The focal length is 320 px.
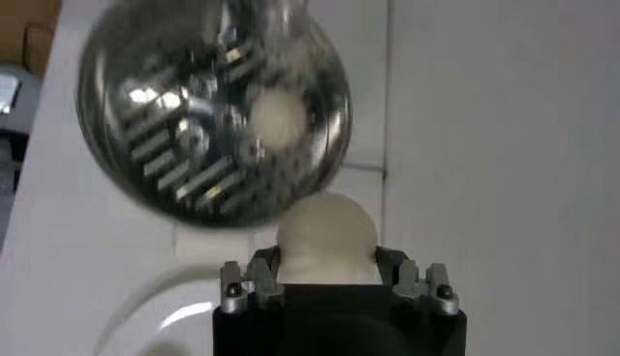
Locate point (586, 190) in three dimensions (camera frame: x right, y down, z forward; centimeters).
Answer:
(26.4, 1.0, 30.4)

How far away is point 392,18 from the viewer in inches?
28.82

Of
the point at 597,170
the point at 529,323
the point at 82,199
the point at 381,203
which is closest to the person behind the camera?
the point at 597,170

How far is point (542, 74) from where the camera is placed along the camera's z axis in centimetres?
36.5

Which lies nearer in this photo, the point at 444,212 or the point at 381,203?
the point at 444,212

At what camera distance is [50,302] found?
1.482 feet

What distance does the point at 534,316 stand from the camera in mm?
332

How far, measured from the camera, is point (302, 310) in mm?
145

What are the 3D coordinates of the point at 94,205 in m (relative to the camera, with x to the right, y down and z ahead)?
(-0.340, 0.041, 0.488)

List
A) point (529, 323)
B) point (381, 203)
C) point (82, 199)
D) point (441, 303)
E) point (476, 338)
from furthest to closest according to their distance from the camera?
point (381, 203) → point (82, 199) → point (476, 338) → point (529, 323) → point (441, 303)

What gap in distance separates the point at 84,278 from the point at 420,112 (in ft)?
2.005

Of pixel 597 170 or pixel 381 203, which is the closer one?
pixel 597 170

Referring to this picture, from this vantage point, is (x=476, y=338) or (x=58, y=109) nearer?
(x=476, y=338)

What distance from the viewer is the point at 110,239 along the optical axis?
48.7 centimetres

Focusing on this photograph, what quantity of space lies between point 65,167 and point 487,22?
66.9 cm

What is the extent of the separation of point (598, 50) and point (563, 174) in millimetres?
126

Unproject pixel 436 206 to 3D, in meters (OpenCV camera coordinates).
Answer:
(0.196, 0.043, 0.504)

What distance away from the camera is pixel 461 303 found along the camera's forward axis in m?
0.426

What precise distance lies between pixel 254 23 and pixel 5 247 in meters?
0.467

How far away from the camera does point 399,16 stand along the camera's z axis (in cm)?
70.8

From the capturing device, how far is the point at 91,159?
0.496 metres

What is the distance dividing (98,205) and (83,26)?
0.987 feet

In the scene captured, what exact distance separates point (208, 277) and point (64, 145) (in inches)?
12.00
